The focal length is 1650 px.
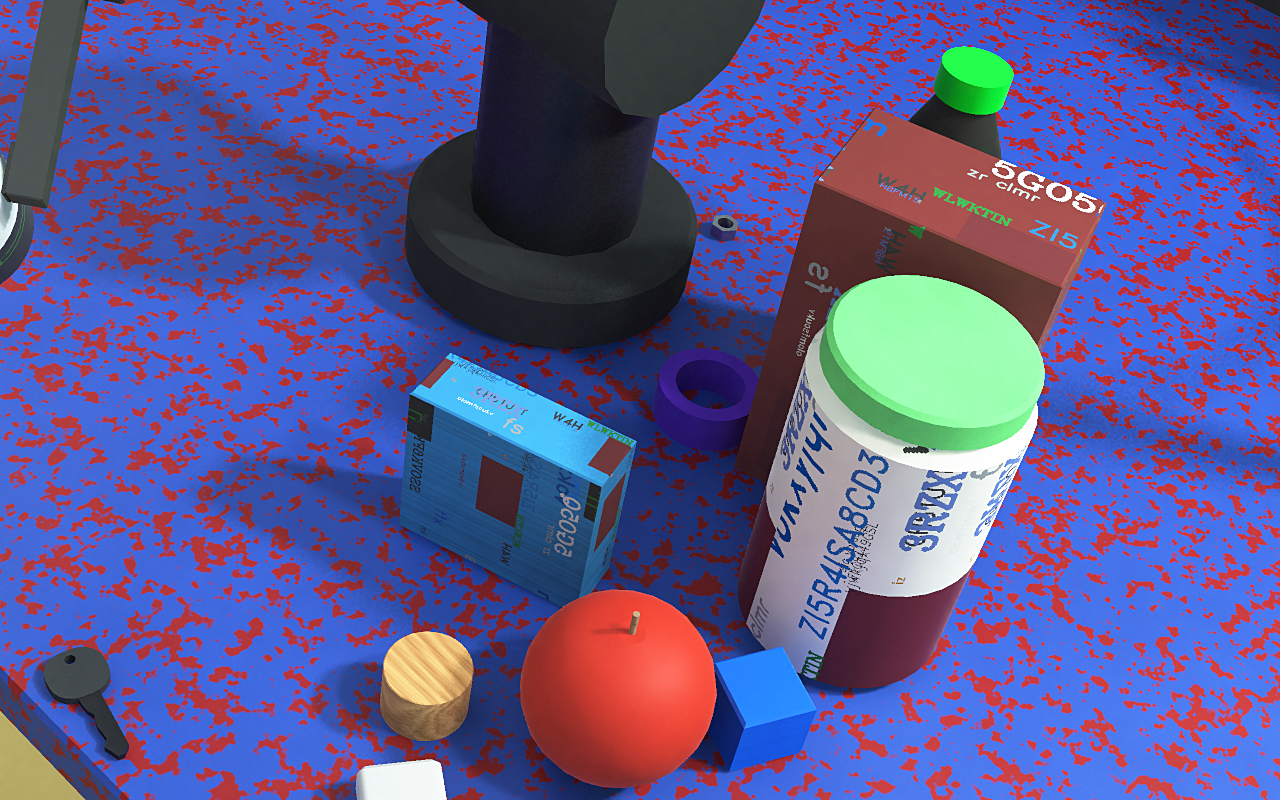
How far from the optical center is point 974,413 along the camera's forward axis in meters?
0.556

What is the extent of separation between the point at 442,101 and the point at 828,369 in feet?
1.312

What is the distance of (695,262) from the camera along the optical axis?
834 millimetres

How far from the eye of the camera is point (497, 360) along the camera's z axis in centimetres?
75.9

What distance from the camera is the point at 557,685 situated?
22.40 inches

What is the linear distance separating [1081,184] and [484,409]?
46.0 centimetres

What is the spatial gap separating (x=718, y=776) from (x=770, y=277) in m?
0.301

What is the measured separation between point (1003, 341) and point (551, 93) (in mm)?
233

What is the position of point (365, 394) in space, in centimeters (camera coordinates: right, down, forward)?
(-12.2, -0.2, 73.0)

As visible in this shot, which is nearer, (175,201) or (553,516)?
(553,516)

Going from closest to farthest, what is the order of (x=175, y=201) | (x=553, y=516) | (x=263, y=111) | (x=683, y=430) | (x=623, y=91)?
(x=553, y=516), (x=623, y=91), (x=683, y=430), (x=175, y=201), (x=263, y=111)

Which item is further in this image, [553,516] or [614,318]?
[614,318]

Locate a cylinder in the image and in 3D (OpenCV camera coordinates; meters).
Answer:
(426,686), at (-0.077, 0.104, 0.596)

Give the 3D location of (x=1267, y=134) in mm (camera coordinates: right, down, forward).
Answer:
(385, -163, 1012)

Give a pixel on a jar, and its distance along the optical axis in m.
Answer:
(888,477), 0.568 m

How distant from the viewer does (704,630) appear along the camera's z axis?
2.179 ft

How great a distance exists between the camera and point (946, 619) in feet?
2.118

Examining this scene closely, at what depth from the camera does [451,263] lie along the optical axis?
0.754 m

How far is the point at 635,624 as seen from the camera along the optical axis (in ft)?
1.869
